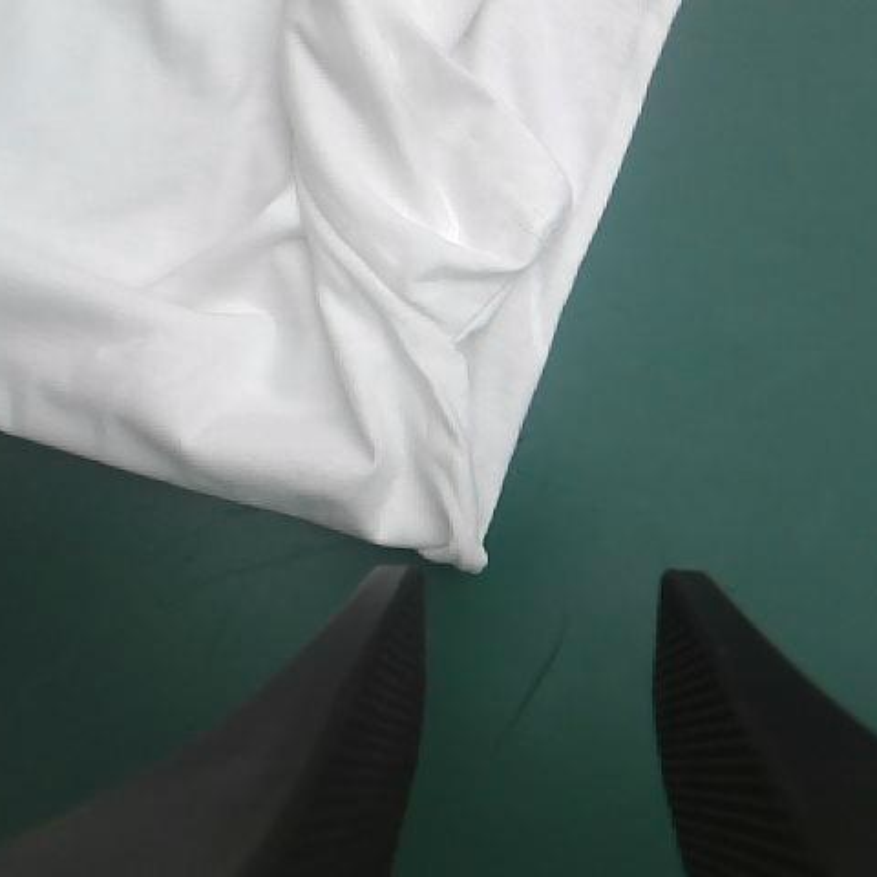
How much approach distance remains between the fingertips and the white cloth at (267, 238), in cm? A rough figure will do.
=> about 19 cm
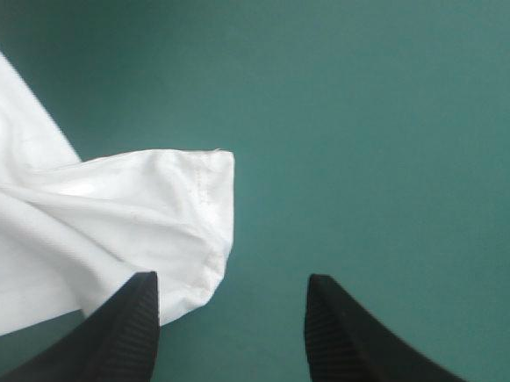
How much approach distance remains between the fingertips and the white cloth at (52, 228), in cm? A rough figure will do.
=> about 10 cm
